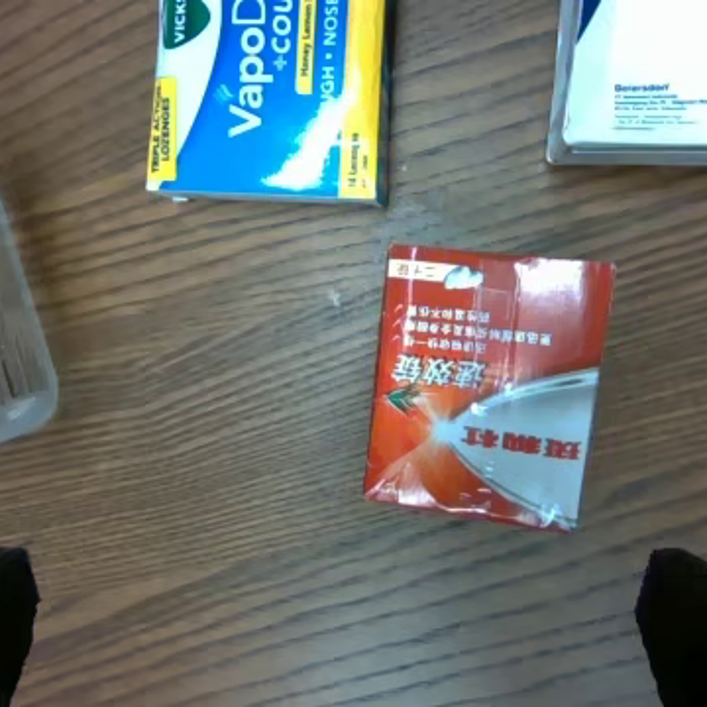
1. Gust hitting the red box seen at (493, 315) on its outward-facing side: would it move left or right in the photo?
Left.
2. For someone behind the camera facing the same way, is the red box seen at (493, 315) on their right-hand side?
Yes.
